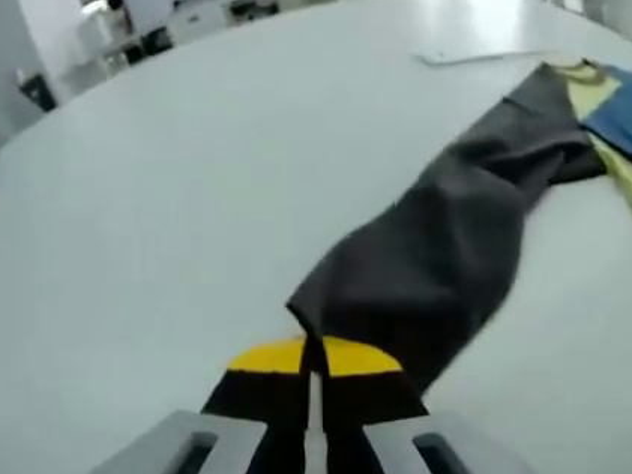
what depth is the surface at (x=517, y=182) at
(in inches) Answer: 7.4 inches
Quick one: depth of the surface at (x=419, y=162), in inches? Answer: 9.2 inches
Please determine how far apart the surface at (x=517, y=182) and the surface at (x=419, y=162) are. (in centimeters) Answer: 7.8 centimeters
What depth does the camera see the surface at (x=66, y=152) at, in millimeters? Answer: 429 millimeters
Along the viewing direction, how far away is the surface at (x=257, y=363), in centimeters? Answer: 9.4 centimeters
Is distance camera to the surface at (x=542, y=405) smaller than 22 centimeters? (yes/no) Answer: Yes
